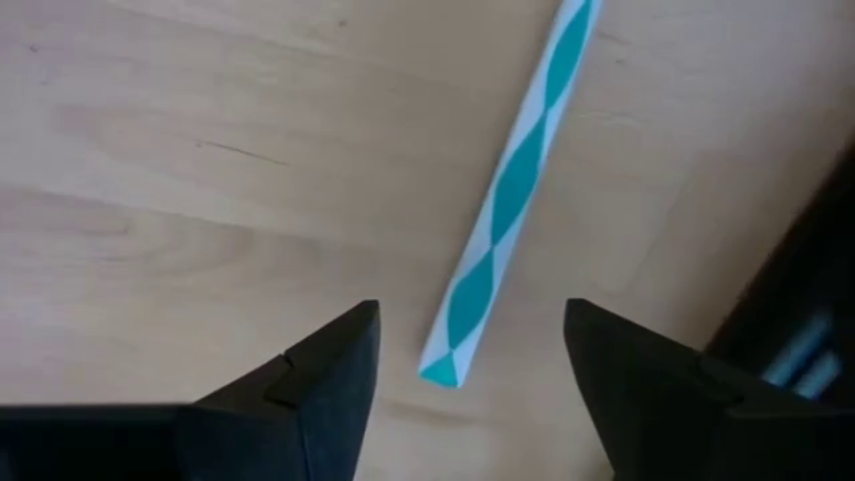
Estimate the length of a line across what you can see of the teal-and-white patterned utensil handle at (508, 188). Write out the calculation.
True size: about 1.2 cm
Endpoints: (491, 182), (532, 196)
Apparent size = sqrt((532 - 491)^2 + (196 - 182)^2) = 43 px
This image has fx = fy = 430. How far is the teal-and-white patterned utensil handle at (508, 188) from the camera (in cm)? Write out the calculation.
Distance from the camera = focal length * true size / apparent size = 430 * 1.2 / 43 = 12.0 cm
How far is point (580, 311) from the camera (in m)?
0.10
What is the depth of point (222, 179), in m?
0.11
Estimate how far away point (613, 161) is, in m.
0.11
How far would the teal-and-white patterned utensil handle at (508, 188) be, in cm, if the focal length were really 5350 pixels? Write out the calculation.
Distance from the camera = focal length * true size / apparent size = 5350 * 1.2 / 43 = 149.3 cm
